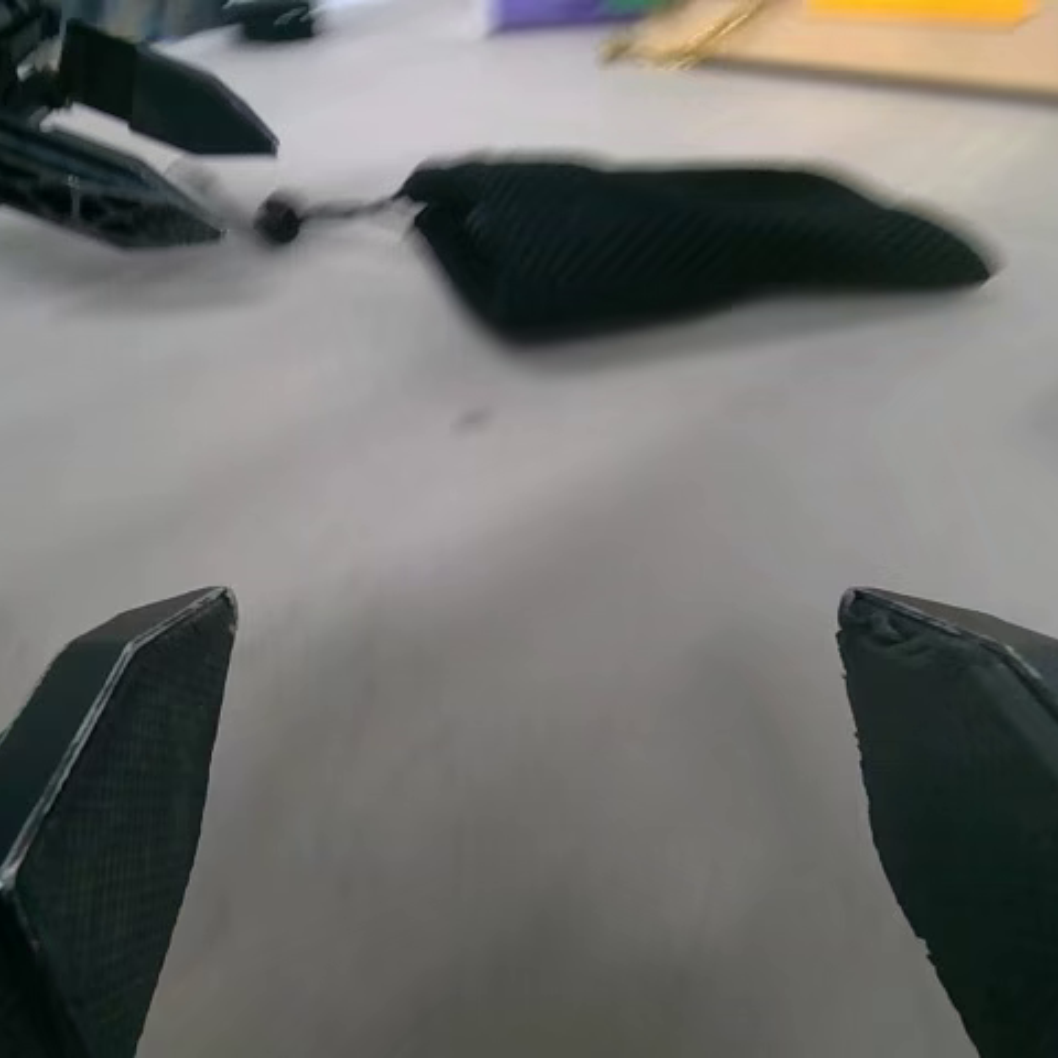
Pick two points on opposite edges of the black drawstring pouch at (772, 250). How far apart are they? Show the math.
True size: about 14.4 cm
Opposite edges: (430, 250), (975, 250)
Apparent size = 975 - 430 = 545 px
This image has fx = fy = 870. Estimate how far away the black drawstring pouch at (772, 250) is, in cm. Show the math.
Depth = focal length * true size / apparent size = 870 * 14.4 / 545 = 23.0 cm
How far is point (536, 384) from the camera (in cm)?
20.0
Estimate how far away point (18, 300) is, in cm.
24.6
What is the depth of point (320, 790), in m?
0.116
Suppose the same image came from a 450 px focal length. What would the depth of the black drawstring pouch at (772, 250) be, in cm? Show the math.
Depth = focal length * true size / apparent size = 450 * 14.4 / 545 = 11.9 cm
